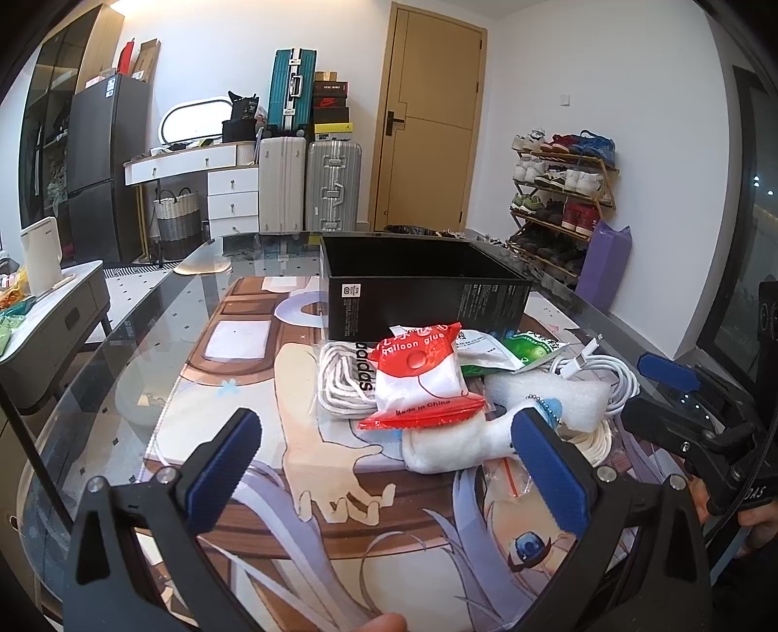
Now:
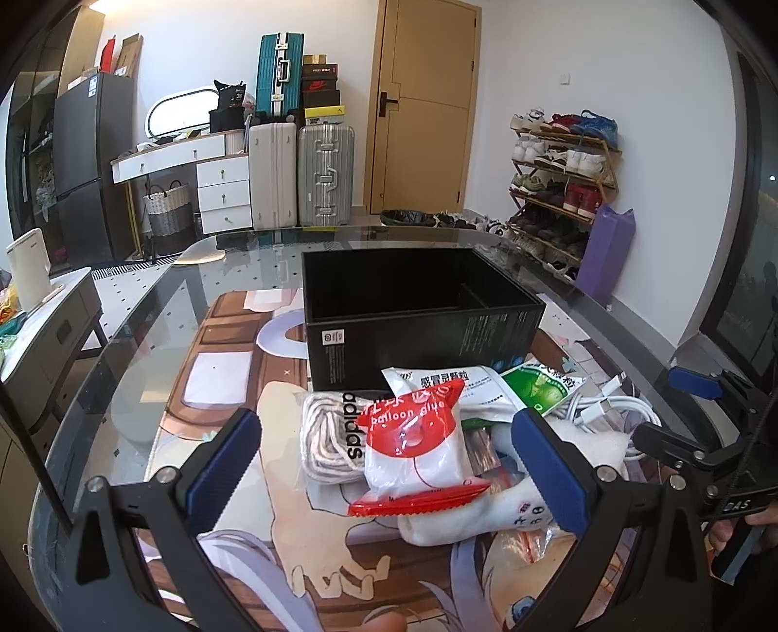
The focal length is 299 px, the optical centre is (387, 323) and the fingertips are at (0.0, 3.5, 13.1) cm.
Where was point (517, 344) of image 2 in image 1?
[507, 316]
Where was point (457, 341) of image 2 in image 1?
[455, 306]
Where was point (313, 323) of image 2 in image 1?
[334, 277]
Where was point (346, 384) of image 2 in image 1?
[358, 337]
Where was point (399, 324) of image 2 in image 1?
[407, 284]
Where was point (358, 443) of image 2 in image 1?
[369, 379]
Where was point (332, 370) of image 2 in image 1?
[347, 322]
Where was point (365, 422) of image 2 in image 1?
[376, 356]
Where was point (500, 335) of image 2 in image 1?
[492, 304]
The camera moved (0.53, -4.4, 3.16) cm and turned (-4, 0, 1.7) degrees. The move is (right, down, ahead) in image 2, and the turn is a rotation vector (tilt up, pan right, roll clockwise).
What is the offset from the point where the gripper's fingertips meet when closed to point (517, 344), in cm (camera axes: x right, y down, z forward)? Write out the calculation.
In image 1: (507, 316)
Lens distortion: small
With the camera's turn undone = (507, 316) rotated by (4, 0, -1.7) degrees = (507, 291)
Shift in y = 291 - 344 = -53 px
Pixels from centre = 291 - 323 = -32 px
Depth = (focal length × move down - pixels from centre × move ahead) / shift = (299 × (-4.4) - (-32) × 3.16) / (-53) = (-1315.6 - (-101.12)) / (-53) = -1214.48 / (-53) = 22.9 cm
Right of the camera ≈ 10.7 cm
Down from the camera ≈ 1.7 cm
From the fingertips = (right, down, depth) - fingertips = (10.7, 1.7, 22.9) - (0.0, 3.5, 13.1) = (10.7, -1.8, 9.8) cm
Between the fingers? no
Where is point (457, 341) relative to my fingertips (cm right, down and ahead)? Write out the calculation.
In image 1: (455, 306)
Lens distortion: small
With the camera's turn undone = (455, 306) rotated by (4, 0, -1.7) degrees = (455, 283)
Shift in y = 283 - 341 = -58 px
Pixels from centre = 283 - 323 = -40 px
Depth = (focal length × move down - pixels from centre × move ahead) / shift = (299 × (-4.4) - (-40) × 3.16) / (-58) = (-1315.6 - (-126.4)) / (-58) = -1189.2 / (-58) = 20.5 cm
Right of the camera = (x - centre x) × depth / focal length = (457 - 387) × 20.5 / 299 = 4.8 cm
Down from the camera = (y - centre y) × depth / focal length = (341 - 323) × 20.5 / 299 = 1.2 cm
From the fingertips = (right, down, depth) - fingertips = (4.8, 1.2, 20.5) - (0.0, 3.5, 13.1) = (4.8, -2.3, 7.4) cm
Between the fingers? no
